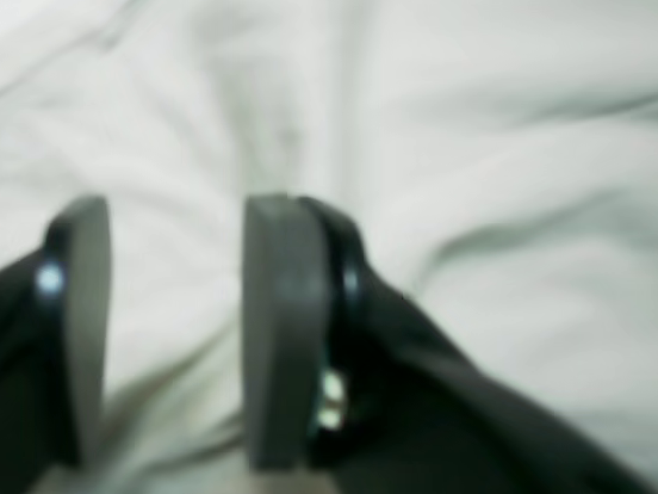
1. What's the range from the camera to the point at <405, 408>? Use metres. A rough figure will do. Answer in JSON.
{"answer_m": 0.08}
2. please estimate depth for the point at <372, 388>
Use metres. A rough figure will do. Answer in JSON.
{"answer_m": 0.09}
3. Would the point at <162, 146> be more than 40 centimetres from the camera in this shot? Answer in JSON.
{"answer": false}
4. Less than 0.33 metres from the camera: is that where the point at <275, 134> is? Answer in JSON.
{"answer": true}
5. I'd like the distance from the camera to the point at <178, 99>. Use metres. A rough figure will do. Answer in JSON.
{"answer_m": 0.18}
